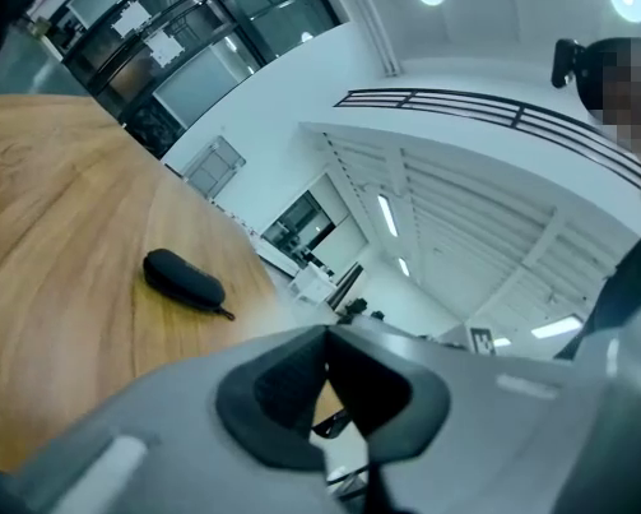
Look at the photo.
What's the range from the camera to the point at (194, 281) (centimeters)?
Roughly 31.8 cm
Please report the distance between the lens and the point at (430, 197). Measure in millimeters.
Roughly 2363 mm
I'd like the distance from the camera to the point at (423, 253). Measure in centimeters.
Roughly 376.0 cm
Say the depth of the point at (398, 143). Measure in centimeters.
Roughly 171.1 cm
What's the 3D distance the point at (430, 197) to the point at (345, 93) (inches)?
Roughly 101.3 in
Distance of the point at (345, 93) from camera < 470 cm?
Yes
